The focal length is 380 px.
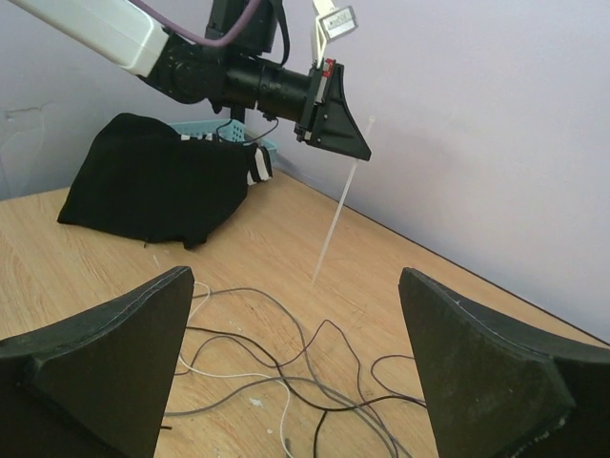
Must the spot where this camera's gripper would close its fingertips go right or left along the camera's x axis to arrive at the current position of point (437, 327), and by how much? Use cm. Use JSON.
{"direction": "right", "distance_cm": 4.4}

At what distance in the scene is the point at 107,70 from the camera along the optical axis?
734 millimetres

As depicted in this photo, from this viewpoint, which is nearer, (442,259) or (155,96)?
(442,259)

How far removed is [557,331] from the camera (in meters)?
0.57

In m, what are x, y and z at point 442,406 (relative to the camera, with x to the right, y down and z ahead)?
(0.039, 0.050, 0.107)

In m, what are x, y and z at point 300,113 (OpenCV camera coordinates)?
(-0.008, -0.141, 0.445)

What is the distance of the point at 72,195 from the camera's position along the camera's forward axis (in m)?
0.62

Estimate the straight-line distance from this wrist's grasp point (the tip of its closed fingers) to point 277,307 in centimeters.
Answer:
39.6

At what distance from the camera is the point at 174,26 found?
36.0 centimetres

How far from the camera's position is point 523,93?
577 mm

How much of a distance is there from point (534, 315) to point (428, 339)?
59.1 cm

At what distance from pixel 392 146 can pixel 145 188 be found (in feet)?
1.55

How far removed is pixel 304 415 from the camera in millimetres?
401

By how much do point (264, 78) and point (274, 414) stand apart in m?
0.37

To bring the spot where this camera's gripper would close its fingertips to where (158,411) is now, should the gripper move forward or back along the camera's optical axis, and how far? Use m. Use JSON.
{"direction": "back", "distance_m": 0.035}

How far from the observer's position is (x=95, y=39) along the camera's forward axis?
12.98 inches

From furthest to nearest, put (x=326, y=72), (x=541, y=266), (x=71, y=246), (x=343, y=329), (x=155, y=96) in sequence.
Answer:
(x=155, y=96)
(x=541, y=266)
(x=71, y=246)
(x=343, y=329)
(x=326, y=72)

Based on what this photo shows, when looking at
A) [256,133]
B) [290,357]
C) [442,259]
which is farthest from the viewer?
[256,133]

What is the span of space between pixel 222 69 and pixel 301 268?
331 mm

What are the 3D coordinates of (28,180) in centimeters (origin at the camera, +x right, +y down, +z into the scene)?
(-54.1, -9.8, 71.8)

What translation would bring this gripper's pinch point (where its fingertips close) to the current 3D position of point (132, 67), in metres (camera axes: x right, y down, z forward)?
(-0.160, -0.174, 0.204)

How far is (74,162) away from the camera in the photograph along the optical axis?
30.17 inches

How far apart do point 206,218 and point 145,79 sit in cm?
29.9

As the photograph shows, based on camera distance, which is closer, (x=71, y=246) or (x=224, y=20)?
(x=224, y=20)

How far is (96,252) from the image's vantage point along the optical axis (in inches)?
22.55

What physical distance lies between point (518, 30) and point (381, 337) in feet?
1.64
